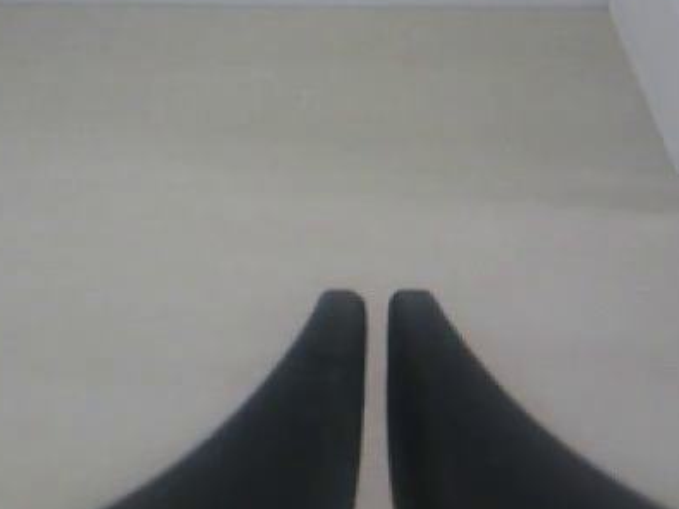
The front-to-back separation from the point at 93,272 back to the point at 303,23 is 9 in.
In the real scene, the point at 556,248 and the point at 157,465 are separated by 8 in, point to point.
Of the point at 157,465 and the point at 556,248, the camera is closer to the point at 157,465.
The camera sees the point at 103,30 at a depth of 26 in.
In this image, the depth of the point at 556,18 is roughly 25 in.
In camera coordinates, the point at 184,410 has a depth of 14 in.
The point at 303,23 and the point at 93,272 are 12 in apart.
